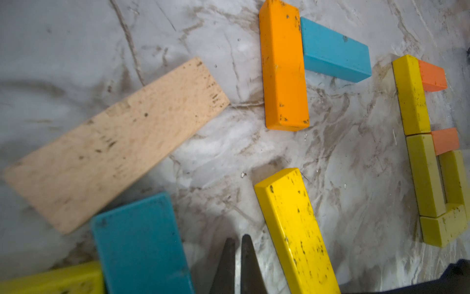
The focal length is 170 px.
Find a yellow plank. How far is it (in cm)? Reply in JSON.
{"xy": [281, 192], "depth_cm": 10.1}
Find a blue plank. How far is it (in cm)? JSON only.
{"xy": [335, 55], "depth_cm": 13.8}
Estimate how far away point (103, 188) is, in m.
0.066
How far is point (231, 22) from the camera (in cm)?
11.7
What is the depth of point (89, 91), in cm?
7.9
